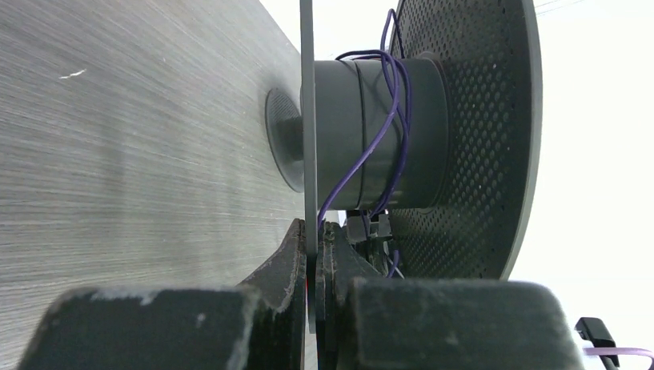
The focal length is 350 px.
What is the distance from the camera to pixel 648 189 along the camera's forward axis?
28.08 inches

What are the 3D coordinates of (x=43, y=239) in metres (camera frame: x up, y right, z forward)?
(-0.034, -0.174, 0.208)

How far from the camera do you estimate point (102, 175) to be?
0.843 ft

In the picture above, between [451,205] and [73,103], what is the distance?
26.4cm

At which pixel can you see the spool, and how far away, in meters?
(457,113), 0.152 meters

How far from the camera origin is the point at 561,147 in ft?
2.520

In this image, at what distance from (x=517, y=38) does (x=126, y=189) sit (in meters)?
0.281

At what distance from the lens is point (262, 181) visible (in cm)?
50.7

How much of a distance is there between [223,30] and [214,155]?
0.203m

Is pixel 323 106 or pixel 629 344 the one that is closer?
pixel 323 106

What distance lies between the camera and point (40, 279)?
7.98 inches

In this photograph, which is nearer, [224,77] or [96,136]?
[96,136]

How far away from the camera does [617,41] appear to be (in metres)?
0.751

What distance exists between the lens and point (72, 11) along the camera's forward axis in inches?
10.22

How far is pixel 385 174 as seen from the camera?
0.174 metres

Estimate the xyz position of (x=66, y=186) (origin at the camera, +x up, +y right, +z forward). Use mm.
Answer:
(-1, -175, 228)

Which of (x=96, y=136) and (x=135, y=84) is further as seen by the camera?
(x=135, y=84)
